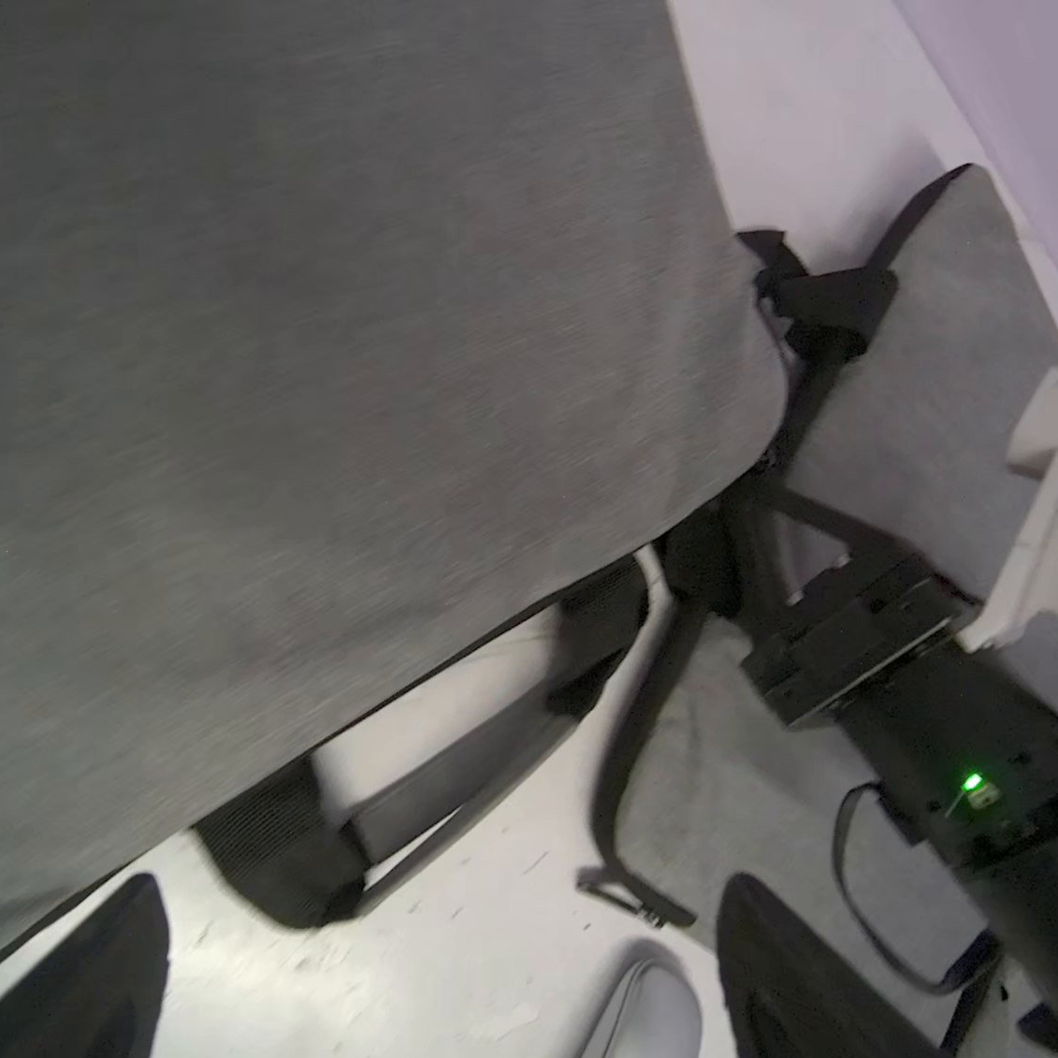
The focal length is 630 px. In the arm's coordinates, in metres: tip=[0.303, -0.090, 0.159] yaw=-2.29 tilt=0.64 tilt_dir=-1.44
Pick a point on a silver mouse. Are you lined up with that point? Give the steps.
Silver mouse: pixel (637, 1041)
Spot straight below the gripper: (300, 729)
Gap right in the picture ≈ 0.156 m
Gap up in the picture ≈ -0.157 m
Picture right, in the arm's axes = (cos(yaw), sin(yaw)) = (cos(-2.29), sin(-2.29)) = (-0.659, -0.752)
Picture up, in the arm's axes = (-sin(yaw), cos(yaw)) = (0.752, -0.659)
Move = gap right × picture right + gap up × picture up = 0.156 × (-0.659, -0.752) + (-0.157) × (0.752, -0.659) = (-0.221, -0.014) m
Target = tip + move = (0.303, -0.090) + (-0.221, -0.014) = (0.082, -0.104) m
Distance to move = √((-0.221)² + (-0.014)²) = 0.221 m
Lined up (within 0.02 m)? 0.221 ≥ 0.02, so no
